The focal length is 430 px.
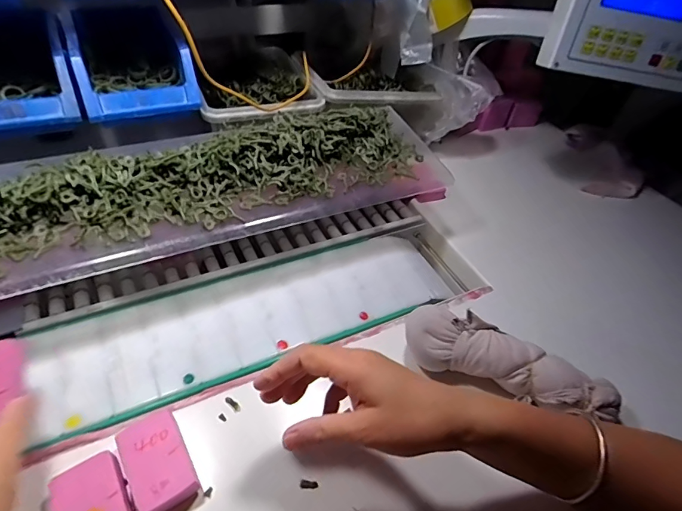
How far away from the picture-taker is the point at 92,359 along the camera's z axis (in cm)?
40.3

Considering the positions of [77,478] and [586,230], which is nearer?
[77,478]

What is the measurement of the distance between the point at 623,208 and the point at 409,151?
0.45 metres

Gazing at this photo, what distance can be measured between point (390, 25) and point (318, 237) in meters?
0.32

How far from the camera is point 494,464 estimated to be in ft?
1.02

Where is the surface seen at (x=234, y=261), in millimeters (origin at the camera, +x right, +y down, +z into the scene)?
(-128, 8, 521)

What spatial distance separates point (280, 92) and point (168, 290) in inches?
12.46

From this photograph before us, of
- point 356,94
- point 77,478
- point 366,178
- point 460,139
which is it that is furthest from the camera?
point 460,139

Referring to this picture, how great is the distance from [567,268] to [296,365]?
75.4cm

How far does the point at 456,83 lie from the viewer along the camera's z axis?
0.66 meters

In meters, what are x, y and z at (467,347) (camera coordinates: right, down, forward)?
(0.119, 0.087, 0.406)

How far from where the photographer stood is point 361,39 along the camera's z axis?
634 millimetres

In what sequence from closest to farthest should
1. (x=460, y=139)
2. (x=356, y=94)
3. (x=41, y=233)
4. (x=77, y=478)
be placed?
(x=77, y=478), (x=41, y=233), (x=356, y=94), (x=460, y=139)

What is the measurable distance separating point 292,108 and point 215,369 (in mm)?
329

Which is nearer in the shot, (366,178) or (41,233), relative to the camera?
(41,233)

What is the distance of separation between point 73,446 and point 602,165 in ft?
2.71

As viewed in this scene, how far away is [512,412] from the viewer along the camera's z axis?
28.9cm

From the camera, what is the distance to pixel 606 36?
0.51 m

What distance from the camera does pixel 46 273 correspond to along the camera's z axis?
360mm

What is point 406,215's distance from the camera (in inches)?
24.20

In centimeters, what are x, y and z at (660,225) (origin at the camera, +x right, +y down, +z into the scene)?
(54.4, -5.0, 73.5)

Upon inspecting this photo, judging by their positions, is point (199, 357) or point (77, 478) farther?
point (199, 357)

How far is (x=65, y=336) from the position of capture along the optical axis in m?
0.42
